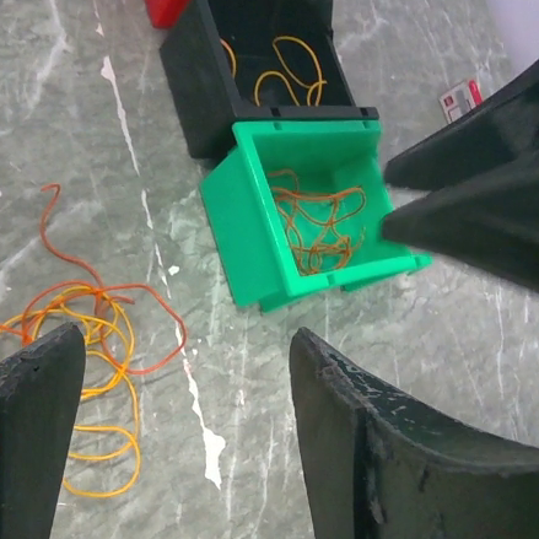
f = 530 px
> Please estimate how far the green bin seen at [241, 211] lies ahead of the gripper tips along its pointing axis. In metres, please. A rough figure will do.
0.18m
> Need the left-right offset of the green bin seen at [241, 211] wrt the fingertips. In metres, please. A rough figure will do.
right by 0.03m
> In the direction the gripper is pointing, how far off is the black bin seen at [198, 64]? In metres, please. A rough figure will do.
0.27m
